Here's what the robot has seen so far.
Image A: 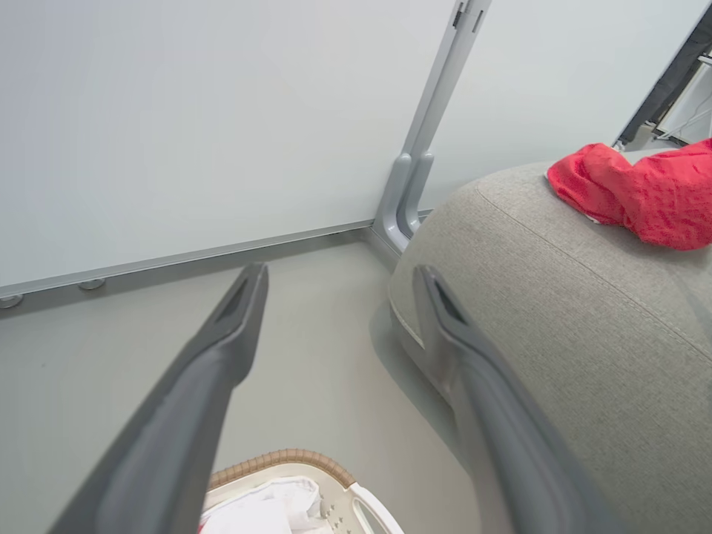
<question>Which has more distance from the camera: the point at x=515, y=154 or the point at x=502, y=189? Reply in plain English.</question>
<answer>Ranking the point at x=502, y=189 and the point at x=515, y=154 by depth, the farther comes out as the point at x=515, y=154.</answer>
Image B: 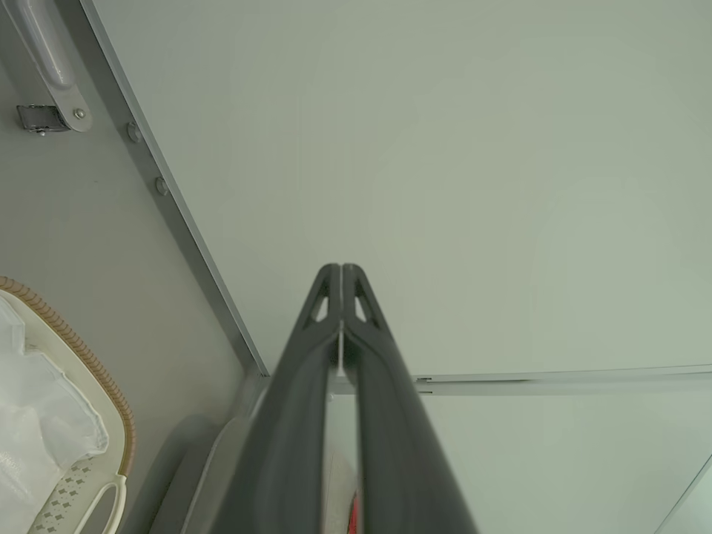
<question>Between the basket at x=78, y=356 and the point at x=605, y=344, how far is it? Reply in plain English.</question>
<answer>The vector from the point at x=605, y=344 to the basket at x=78, y=356 has a length of 36.4 inches.</answer>
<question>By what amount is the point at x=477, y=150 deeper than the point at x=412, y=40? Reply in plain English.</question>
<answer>Along the depth axis, the point at x=477, y=150 lies beyond the point at x=412, y=40 by 3.2 inches.</answer>
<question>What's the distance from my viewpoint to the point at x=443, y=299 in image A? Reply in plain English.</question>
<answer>The point at x=443, y=299 in image A lies at roughly 3.7 inches from the camera.</answer>
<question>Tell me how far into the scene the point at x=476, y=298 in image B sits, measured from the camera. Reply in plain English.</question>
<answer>The distance from the camera to the point at x=476, y=298 in image B is 29.2 inches.</answer>
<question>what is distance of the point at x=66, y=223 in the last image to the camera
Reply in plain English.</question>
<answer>The camera depth at the point at x=66, y=223 in the last image is 20.0 inches.</answer>
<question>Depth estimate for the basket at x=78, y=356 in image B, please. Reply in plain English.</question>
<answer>The basket at x=78, y=356 in image B lies at roughly 14.7 inches from the camera.</answer>
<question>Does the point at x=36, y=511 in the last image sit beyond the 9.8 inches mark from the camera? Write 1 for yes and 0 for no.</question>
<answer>1</answer>
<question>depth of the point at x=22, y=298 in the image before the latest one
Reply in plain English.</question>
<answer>The image puts the point at x=22, y=298 in the image before the latest one at a depth of 20.3 inches.</answer>
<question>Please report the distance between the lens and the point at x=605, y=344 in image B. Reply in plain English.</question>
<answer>Looking through the camera, the point at x=605, y=344 in image B is about 30.7 inches away.</answer>
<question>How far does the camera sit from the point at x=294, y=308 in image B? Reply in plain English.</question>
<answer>The image puts the point at x=294, y=308 in image B at a depth of 31.7 inches.</answer>
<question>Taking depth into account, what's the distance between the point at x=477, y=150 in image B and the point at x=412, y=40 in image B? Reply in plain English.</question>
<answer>Going straight from the point at x=477, y=150 in image B to the point at x=412, y=40 in image B covers 7.4 inches.</answer>
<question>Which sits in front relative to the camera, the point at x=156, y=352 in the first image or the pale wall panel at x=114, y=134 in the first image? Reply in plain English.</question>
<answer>The point at x=156, y=352 in the first image and the pale wall panel at x=114, y=134 in the first image differ in depth, and the closer of them is the pale wall panel at x=114, y=134 in the first image.</answer>
